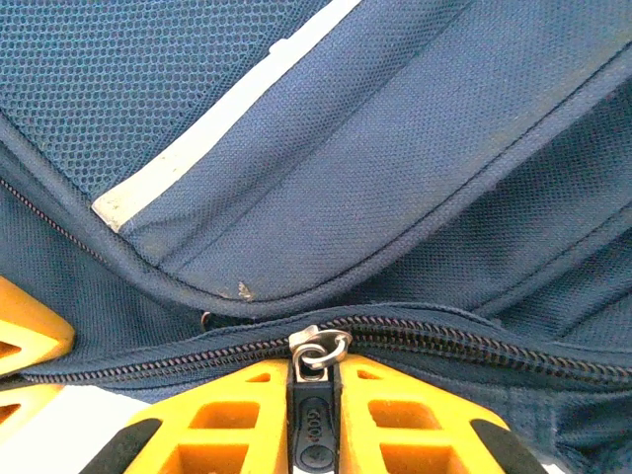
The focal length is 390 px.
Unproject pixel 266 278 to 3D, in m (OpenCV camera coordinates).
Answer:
(-0.012, 0.010, 0.093)

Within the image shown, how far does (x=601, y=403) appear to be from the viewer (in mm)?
88

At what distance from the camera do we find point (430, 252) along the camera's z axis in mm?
98

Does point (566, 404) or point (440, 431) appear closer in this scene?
point (440, 431)

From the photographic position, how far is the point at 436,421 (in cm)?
6.4

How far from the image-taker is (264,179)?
0.296 feet

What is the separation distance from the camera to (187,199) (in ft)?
0.302

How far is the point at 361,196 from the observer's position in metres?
0.087

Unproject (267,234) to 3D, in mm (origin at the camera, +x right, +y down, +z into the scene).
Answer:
(-12, 0, 92)

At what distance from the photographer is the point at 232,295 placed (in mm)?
94

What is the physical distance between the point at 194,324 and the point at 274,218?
1.49 inches

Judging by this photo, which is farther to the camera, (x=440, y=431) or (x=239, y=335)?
(x=239, y=335)

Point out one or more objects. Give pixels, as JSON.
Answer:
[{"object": "white reflective strip", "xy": [199, 137]}]

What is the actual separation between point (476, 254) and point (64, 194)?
0.344 ft

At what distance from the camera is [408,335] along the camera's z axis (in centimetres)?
8.5

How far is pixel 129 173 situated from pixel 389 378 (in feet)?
0.253

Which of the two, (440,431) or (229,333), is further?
(229,333)

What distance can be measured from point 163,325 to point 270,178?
53 millimetres
